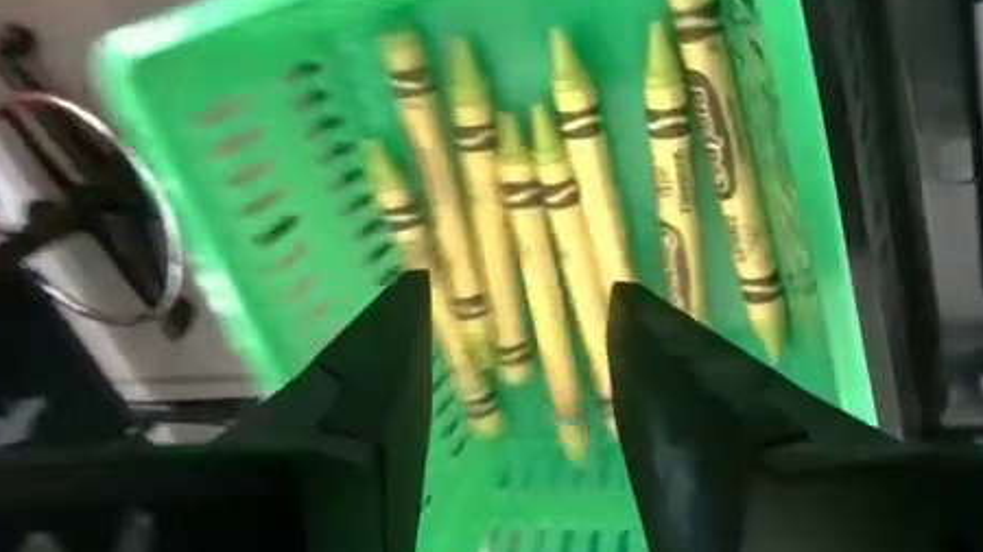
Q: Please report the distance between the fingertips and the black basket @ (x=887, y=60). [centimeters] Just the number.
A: 8.8
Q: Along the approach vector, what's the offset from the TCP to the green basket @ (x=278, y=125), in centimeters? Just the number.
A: 5.2
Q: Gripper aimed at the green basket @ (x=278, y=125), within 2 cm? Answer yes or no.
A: No.
